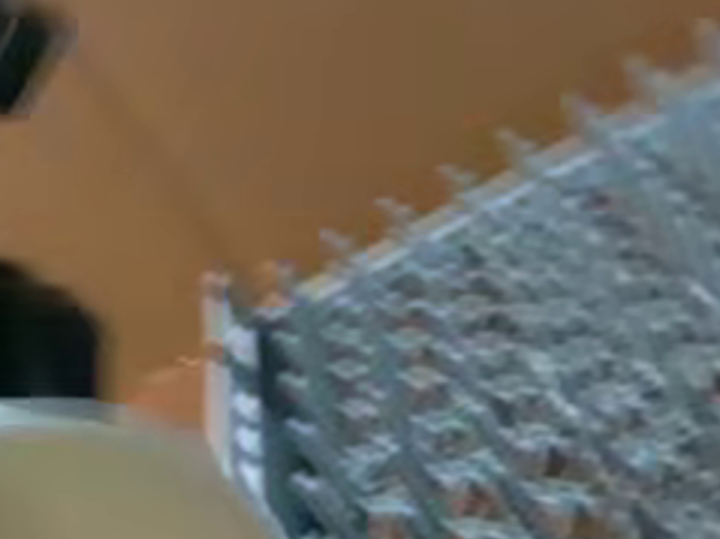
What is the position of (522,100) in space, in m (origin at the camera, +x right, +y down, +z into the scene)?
(0.138, -0.144, 0.883)

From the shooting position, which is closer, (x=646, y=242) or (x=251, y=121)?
(x=646, y=242)

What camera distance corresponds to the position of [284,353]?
81.0 cm

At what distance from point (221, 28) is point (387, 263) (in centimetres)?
24.1

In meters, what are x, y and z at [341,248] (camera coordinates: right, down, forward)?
(-0.019, -0.018, 0.915)

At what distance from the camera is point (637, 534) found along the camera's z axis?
20.68 inches

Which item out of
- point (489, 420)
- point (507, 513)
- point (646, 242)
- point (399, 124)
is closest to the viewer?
point (507, 513)

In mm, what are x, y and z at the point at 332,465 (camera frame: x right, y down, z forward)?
(-20, 137, 677)

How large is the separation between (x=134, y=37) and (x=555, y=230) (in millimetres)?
371

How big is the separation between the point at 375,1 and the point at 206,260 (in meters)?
0.270

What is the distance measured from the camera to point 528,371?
66.9 cm

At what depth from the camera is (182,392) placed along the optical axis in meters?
0.908

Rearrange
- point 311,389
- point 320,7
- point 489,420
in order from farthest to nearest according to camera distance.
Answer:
point 320,7
point 311,389
point 489,420

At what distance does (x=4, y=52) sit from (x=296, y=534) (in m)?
0.491

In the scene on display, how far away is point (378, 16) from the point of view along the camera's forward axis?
829 millimetres

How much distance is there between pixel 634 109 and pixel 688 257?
216mm

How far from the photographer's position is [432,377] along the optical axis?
71.1 cm

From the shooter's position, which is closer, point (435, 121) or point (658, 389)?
point (658, 389)

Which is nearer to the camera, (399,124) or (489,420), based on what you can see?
(489,420)

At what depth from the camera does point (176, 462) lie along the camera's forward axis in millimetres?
111

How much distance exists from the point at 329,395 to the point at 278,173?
8.87 inches

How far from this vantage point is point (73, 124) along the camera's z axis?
2.700 feet

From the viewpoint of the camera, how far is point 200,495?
112 millimetres
